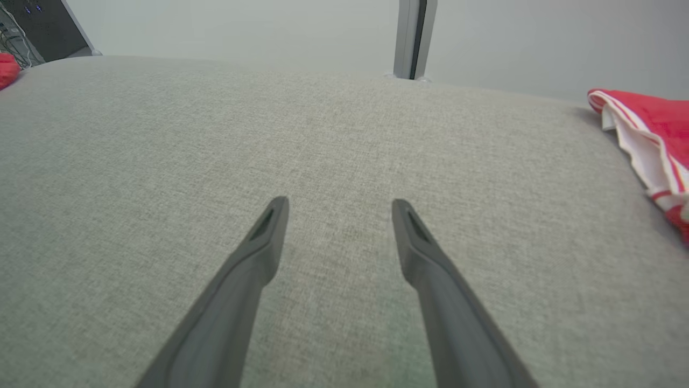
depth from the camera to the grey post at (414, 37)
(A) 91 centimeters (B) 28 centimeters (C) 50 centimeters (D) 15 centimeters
(C) 50 centimeters
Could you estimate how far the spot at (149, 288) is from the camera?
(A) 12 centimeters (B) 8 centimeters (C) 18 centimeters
(A) 12 centimeters
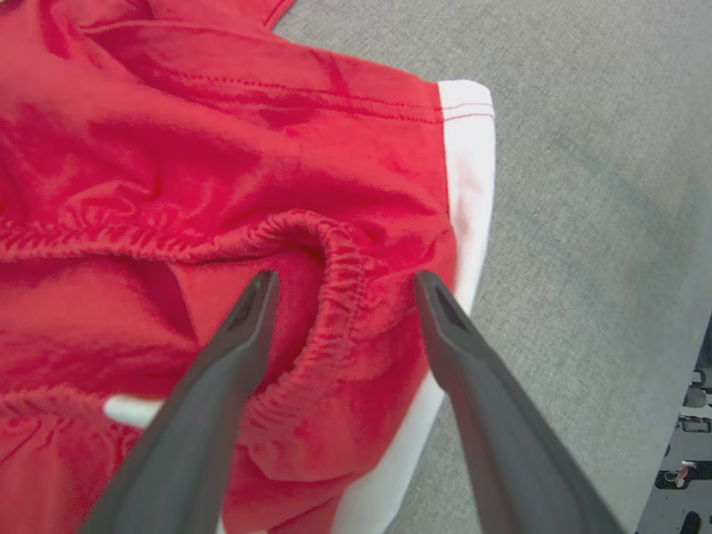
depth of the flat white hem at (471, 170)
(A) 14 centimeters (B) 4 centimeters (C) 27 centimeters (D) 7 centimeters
(A) 14 centimeters
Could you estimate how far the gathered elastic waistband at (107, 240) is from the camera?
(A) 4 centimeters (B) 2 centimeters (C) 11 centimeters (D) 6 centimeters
(C) 11 centimeters
